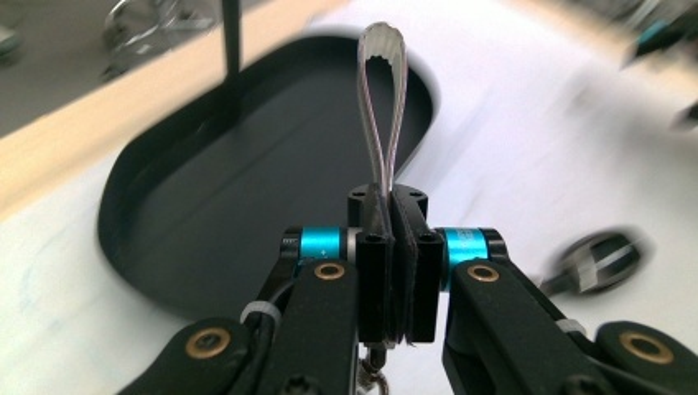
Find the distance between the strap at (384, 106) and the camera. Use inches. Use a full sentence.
The camera sees the strap at (384, 106) at a depth of 13.5 in.
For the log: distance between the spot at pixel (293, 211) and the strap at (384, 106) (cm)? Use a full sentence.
The straight-line distance between the spot at pixel (293, 211) and the strap at (384, 106) is 14.6 cm.
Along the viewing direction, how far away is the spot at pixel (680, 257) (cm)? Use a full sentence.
The spot at pixel (680, 257) appears at a camera distance of 30.7 cm.
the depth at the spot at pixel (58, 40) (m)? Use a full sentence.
Along the camera's viewing axis, the spot at pixel (58, 40) is 1.174 m out.
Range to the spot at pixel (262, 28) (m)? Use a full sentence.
The distance between the lens and the spot at pixel (262, 28) is 0.408 m.
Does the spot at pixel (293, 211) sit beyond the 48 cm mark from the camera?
no
